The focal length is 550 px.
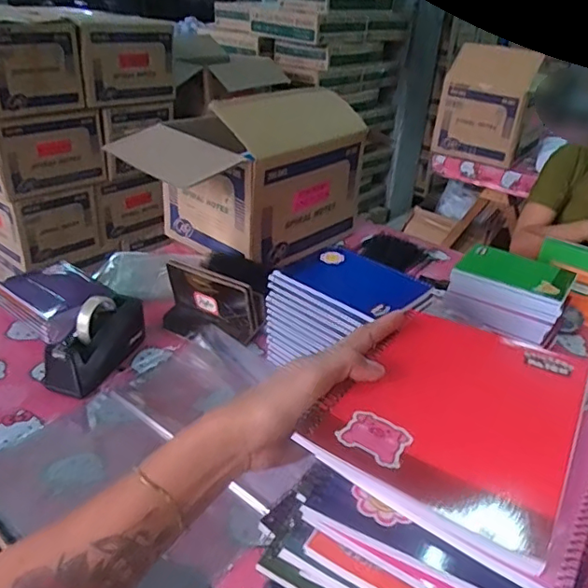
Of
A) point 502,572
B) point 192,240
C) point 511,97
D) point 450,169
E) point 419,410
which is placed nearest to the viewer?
point 502,572

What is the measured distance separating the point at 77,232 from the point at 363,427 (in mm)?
2544

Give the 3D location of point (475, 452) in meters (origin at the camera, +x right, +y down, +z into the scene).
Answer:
(0.113, 0.099, 0.345)

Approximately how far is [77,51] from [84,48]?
0.121ft

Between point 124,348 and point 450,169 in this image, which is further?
point 450,169

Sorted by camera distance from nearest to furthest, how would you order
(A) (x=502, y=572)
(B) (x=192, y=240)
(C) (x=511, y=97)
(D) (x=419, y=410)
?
1. (A) (x=502, y=572)
2. (D) (x=419, y=410)
3. (B) (x=192, y=240)
4. (C) (x=511, y=97)

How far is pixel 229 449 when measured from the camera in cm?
37.0

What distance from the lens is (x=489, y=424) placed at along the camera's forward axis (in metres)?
0.370

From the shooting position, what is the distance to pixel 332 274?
3.002 ft

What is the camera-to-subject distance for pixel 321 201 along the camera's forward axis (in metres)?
1.473

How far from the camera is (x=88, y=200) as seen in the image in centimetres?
258.7

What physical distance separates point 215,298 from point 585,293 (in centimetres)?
82.7

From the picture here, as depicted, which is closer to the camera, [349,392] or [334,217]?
[349,392]

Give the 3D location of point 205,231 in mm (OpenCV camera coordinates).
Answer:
(-236, -168, 1477)

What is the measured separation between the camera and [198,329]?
112.9 cm

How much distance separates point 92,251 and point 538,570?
2.702 metres

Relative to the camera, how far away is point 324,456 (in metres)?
0.332

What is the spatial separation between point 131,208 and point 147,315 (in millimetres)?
1696

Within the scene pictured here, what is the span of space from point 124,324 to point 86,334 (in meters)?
0.069

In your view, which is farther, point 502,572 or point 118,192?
point 118,192

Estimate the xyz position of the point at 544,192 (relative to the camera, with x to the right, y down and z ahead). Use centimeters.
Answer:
(66.7, -27.0, 147.1)

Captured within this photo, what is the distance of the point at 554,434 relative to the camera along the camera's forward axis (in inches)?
14.23

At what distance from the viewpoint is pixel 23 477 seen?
818 mm
